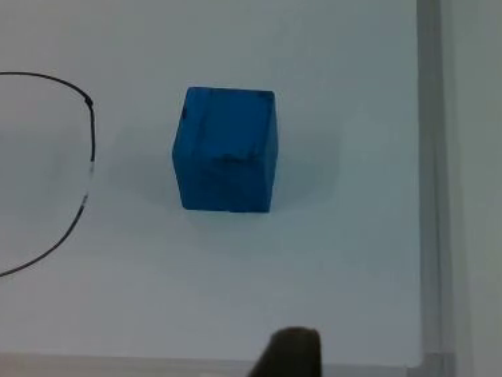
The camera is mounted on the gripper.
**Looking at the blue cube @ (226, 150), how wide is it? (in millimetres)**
58 mm.

